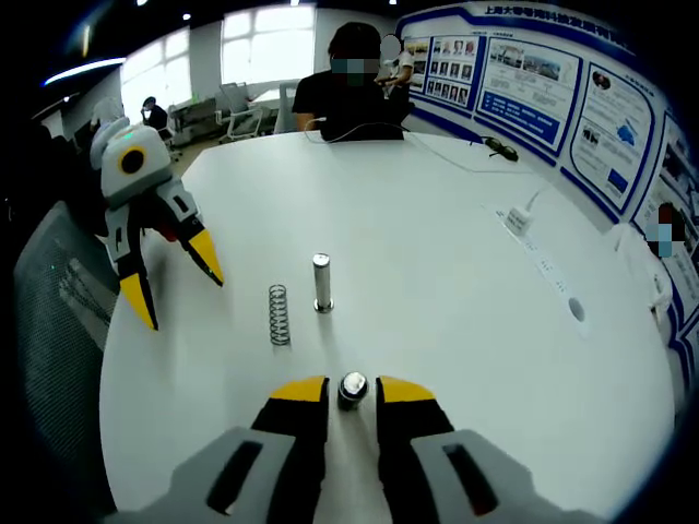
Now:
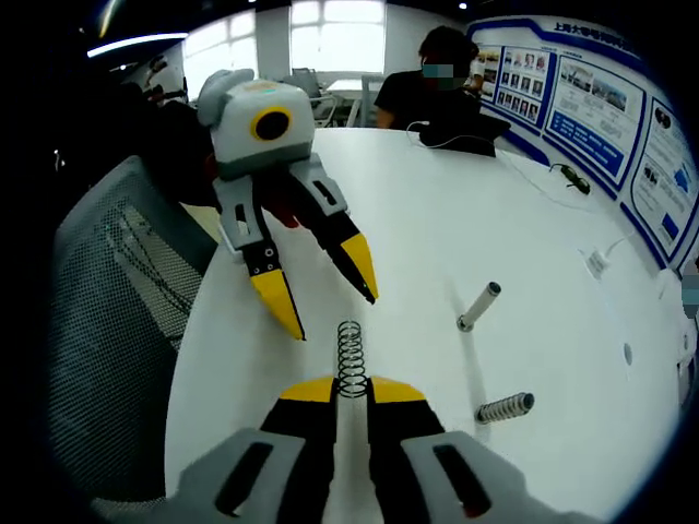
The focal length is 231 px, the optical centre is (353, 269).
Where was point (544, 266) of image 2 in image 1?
[443, 234]
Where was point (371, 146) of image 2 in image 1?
[270, 152]
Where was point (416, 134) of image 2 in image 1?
[317, 132]
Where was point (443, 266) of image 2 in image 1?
[310, 252]
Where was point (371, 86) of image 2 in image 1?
[289, 93]
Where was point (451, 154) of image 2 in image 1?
[355, 144]
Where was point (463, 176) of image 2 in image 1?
[358, 162]
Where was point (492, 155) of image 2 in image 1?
[400, 138]
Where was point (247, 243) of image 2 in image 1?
[119, 257]
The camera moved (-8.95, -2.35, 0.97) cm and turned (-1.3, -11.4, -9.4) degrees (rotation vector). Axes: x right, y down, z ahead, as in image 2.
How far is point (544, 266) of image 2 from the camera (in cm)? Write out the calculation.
Same point in image 1: (443, 234)
Lens distortion: too large to triangulate
Depth ≈ 23.7 cm
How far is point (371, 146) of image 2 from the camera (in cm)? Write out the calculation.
Same point in image 1: (270, 152)
Lens distortion: too large to triangulate
Depth ≈ 45.0 cm
